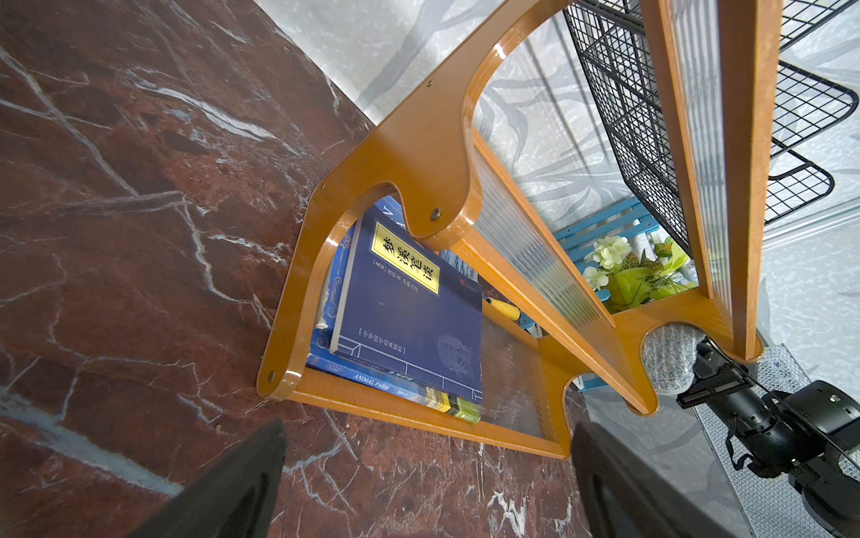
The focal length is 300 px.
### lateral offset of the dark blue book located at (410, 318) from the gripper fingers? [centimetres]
1.6 cm left

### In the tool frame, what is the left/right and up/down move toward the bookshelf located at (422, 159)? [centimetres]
0.3 cm left and 6.1 cm up

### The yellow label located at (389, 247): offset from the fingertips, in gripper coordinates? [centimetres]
3.5 cm left, 2.2 cm down and 19.4 cm forward

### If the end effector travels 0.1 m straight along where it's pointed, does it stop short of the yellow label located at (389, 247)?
yep

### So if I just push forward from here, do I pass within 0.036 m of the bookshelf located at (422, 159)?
nope

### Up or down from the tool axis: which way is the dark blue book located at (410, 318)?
down

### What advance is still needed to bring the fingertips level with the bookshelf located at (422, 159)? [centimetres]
11.8 cm

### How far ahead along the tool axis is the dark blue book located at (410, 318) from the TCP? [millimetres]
160 mm

